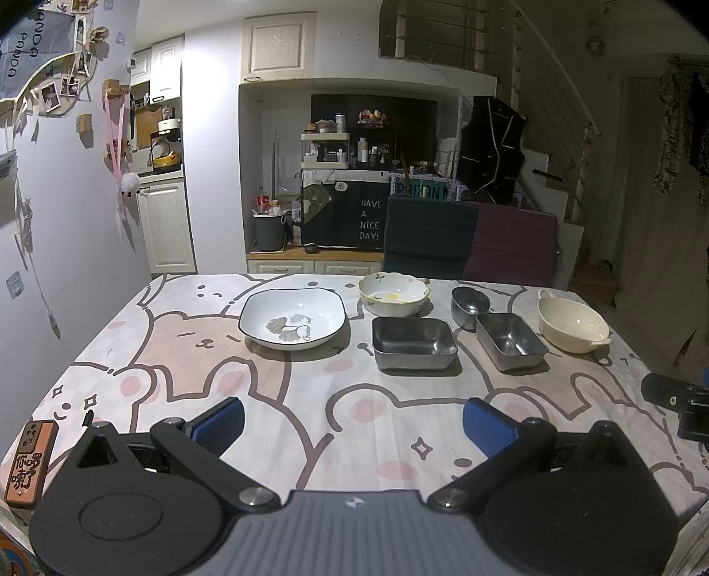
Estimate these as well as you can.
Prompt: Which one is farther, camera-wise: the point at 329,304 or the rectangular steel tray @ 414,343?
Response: point at 329,304

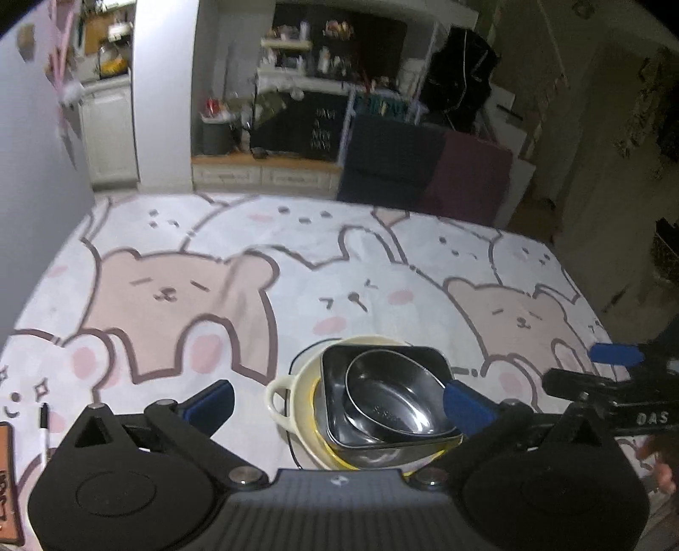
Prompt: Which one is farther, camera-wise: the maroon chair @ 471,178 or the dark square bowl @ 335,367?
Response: maroon chair

